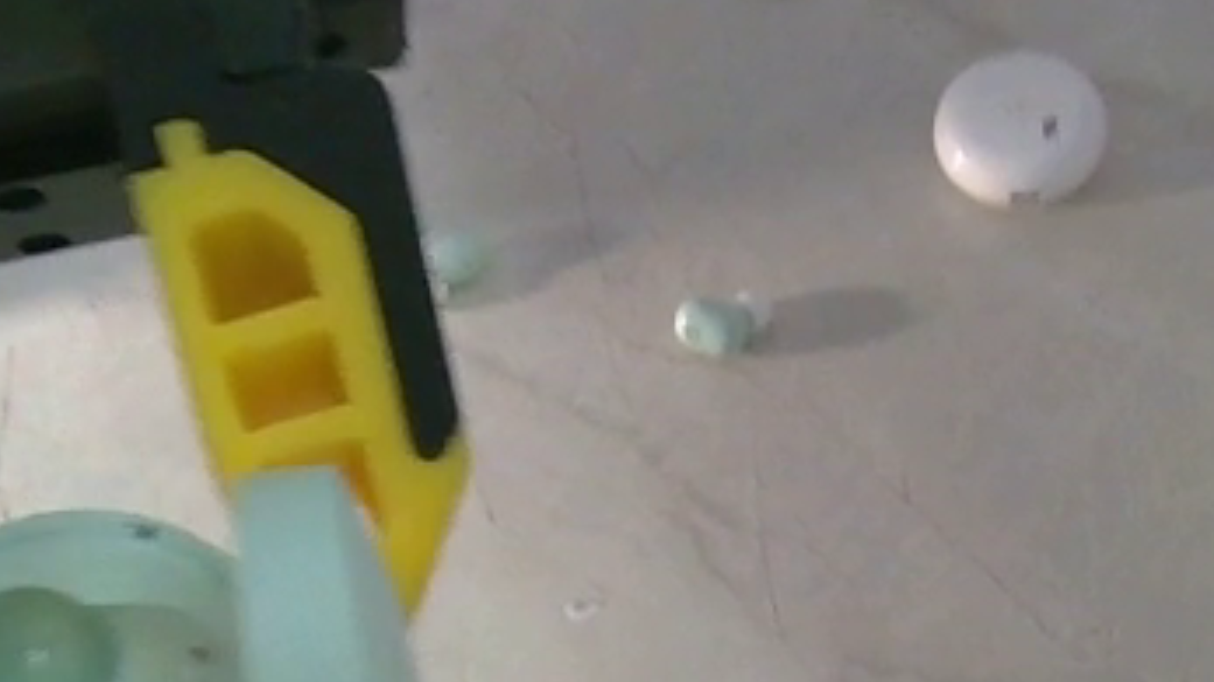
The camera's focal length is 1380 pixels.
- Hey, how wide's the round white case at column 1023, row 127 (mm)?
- 48mm
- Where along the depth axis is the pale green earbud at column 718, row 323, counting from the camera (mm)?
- 391mm
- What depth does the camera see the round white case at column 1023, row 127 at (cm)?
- 39.4cm
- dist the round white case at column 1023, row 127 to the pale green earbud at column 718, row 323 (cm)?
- 10.4cm
